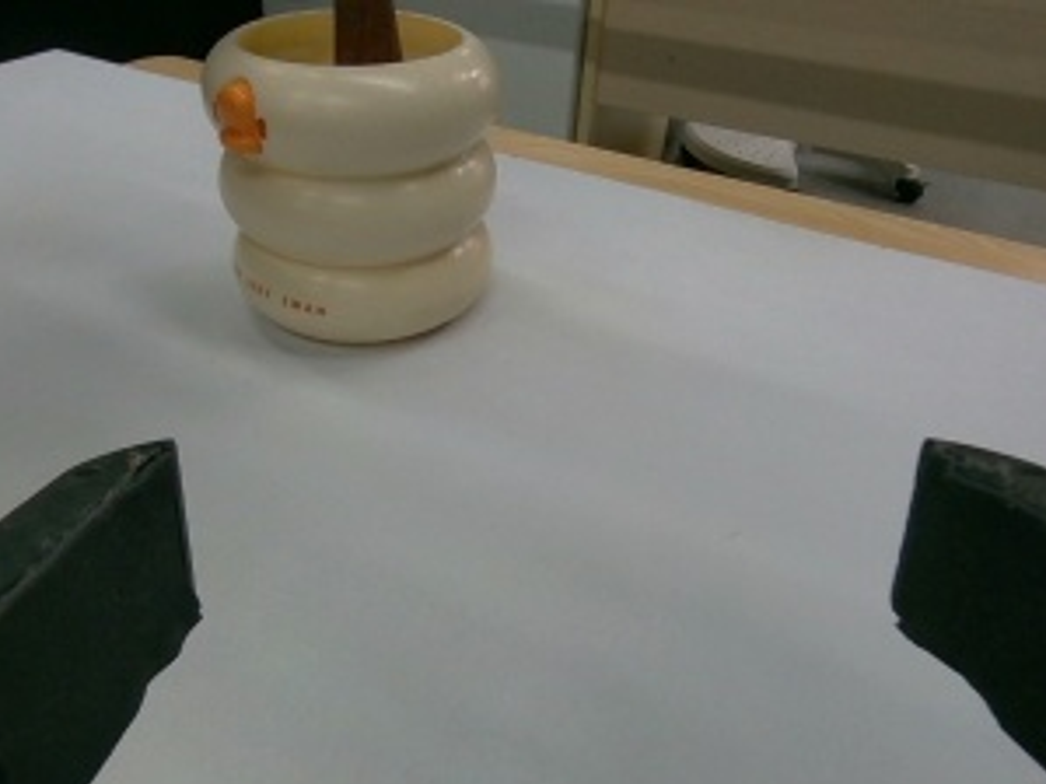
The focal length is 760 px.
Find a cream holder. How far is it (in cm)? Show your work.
Position in the image: (358, 166)
Opposite edges: (222, 176), (495, 176)
Apparent span = 495 - 222 = 273 px
True span ≈ 9.6 cm
Distance = focal length × true span / apparent span = 760 × 9.6 / 273 = 26.7 cm
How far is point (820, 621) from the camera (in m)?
0.20
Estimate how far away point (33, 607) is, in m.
0.06
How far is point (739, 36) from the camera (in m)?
1.28
